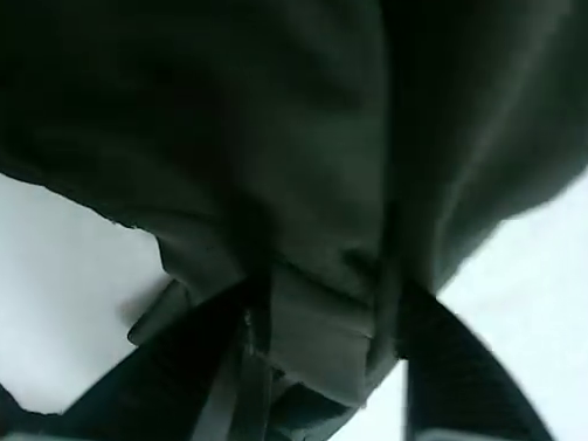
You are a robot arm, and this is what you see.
Question: At what distance from the camera does the spot at [380, 268] appear? Answer in a sentence.
Answer: The estimated depth of the spot at [380, 268] from the camera is 14.8cm.

Question: At what distance from the camera does the spot at [194, 227] appear? Answer in a sentence.
Answer: The estimated depth of the spot at [194, 227] from the camera is 14.6cm.

Question: At what distance from the camera does the spot at [4, 385] appear? Answer in a sentence.
Answer: The estimated depth of the spot at [4, 385] from the camera is 21.3cm.

Question: At what distance from the camera does the spot at [129, 312] appear? Answer in a sentence.
Answer: The estimated depth of the spot at [129, 312] from the camera is 17.8cm.

Question: At what distance from the camera does the spot at [137, 257] appear? Answer in a sentence.
Answer: The estimated depth of the spot at [137, 257] from the camera is 16.2cm.

Question: At what distance from the camera does the spot at [78, 163] appear? Answer in a sentence.
Answer: The estimated depth of the spot at [78, 163] from the camera is 13.7cm.

Question: i need the depth for the spot at [242, 188]
Answer in a sentence.
Answer: Seen from the camera, the spot at [242, 188] lies at a depth of 13.7cm.

